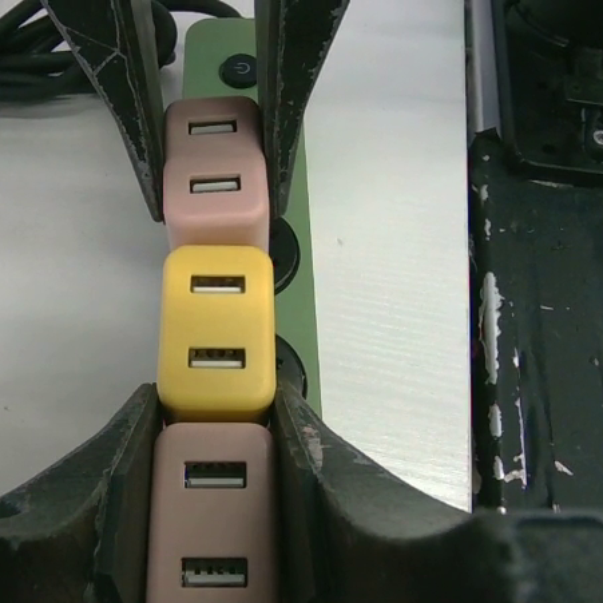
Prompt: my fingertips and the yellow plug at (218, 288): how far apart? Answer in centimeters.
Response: About 3.1 cm

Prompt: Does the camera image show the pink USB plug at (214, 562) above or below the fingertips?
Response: Below

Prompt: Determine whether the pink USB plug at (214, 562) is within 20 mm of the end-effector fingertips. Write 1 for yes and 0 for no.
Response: 0

